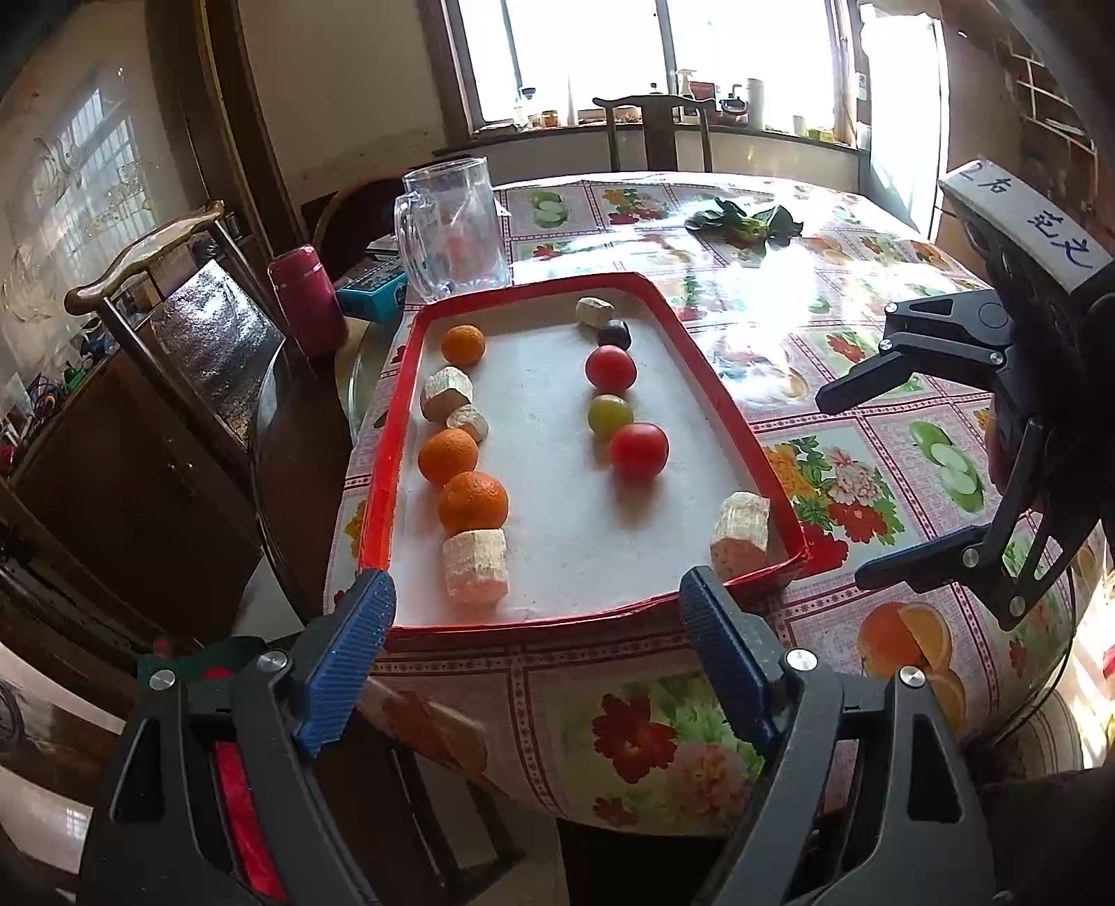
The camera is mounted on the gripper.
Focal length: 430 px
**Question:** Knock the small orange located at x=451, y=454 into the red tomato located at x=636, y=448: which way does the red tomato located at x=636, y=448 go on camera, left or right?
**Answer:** right

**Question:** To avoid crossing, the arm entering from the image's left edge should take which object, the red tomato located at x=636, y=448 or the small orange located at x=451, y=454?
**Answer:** the small orange

